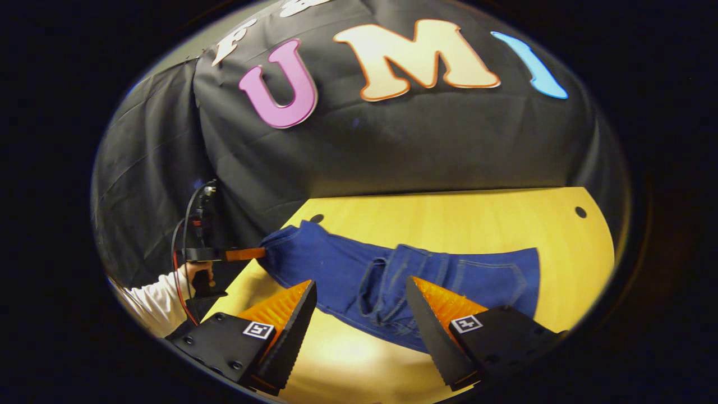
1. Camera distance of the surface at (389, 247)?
~451 millimetres
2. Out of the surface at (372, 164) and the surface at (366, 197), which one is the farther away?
the surface at (366, 197)
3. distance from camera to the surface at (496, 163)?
~399 millimetres
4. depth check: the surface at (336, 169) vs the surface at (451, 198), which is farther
the surface at (336, 169)
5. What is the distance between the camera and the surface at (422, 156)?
~475 millimetres
